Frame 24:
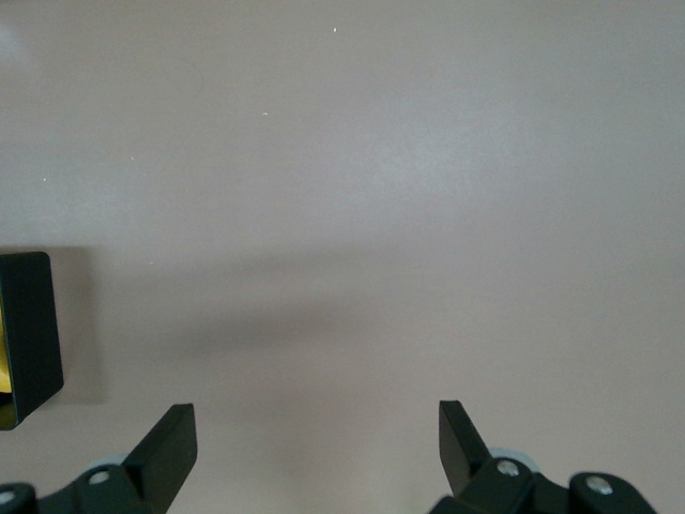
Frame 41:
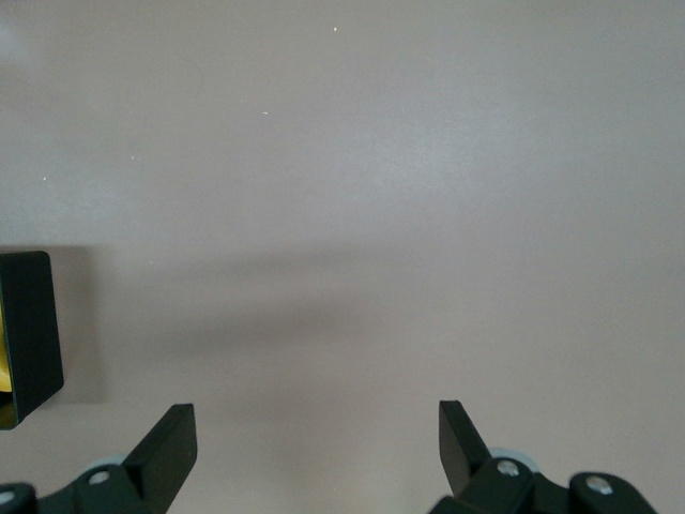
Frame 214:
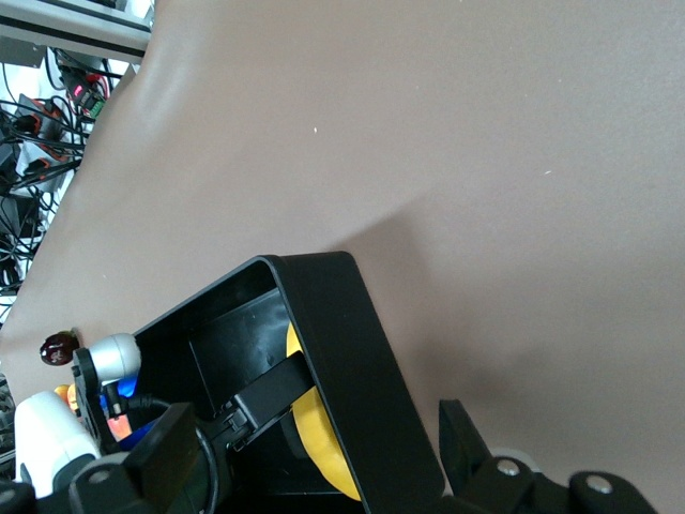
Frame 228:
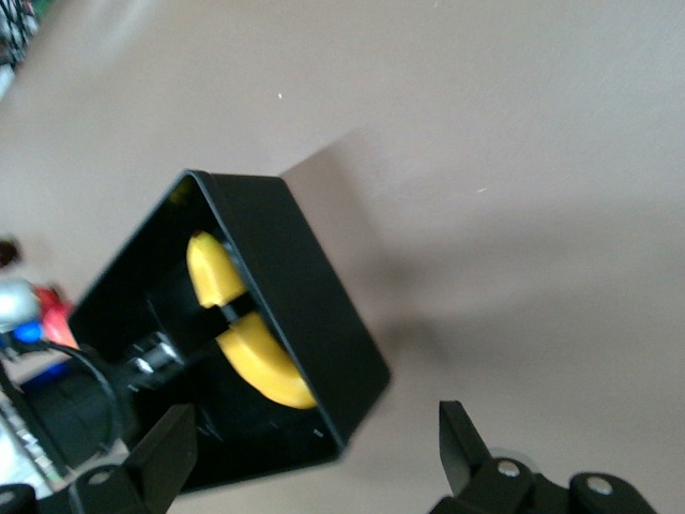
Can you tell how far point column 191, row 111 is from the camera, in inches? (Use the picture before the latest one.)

Approximately 18.3 in

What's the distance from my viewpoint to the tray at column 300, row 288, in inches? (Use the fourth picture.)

Approximately 12.3 in

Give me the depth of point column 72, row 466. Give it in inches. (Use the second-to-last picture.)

Approximately 10.2 in

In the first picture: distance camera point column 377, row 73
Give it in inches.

Approximately 22.5 in

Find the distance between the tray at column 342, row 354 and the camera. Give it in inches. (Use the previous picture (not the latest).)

Approximately 12.0 in

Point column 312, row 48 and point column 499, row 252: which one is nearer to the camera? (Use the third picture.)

Point column 499, row 252

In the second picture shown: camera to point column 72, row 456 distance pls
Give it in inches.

Approximately 26.7 in

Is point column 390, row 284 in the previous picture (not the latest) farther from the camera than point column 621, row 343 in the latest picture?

Yes

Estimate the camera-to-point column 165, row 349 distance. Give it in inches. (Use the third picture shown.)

Approximately 19.8 in

